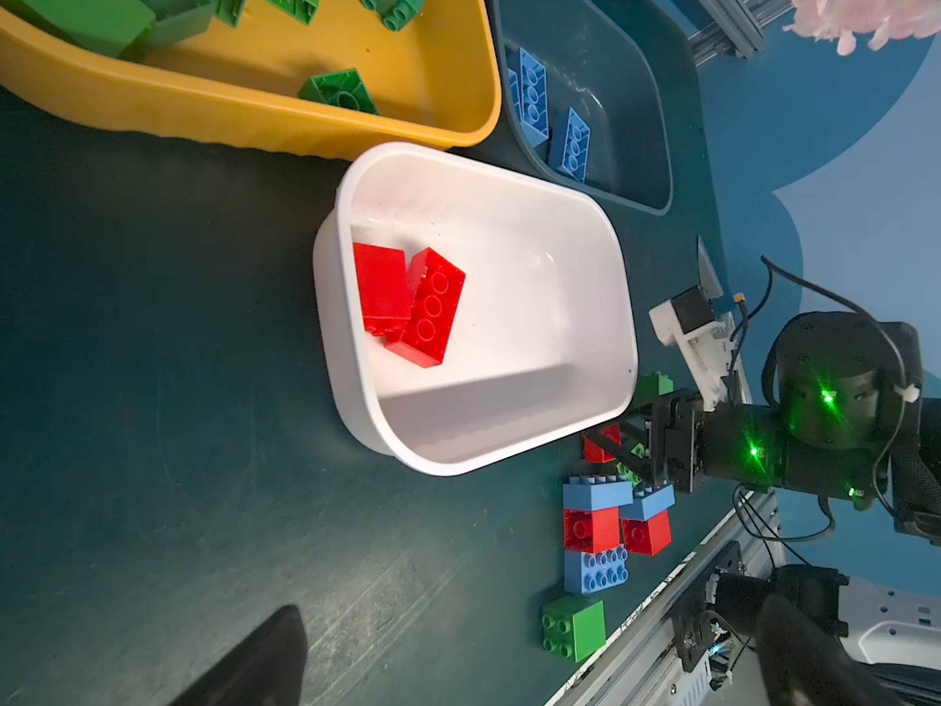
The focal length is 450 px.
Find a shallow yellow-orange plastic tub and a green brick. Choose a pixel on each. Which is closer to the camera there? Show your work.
Shallow yellow-orange plastic tub: pixel (214, 88), depth ≈ 17.0 cm
Green brick: pixel (572, 619), depth ≈ 33.4 cm
Comparison: 17.0 < 33.4
Closer to the camera: shallow yellow-orange plastic tub
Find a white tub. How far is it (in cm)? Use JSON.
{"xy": [537, 370], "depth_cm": 37.5}
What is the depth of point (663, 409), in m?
0.342
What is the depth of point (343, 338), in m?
0.210
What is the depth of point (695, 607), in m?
0.519
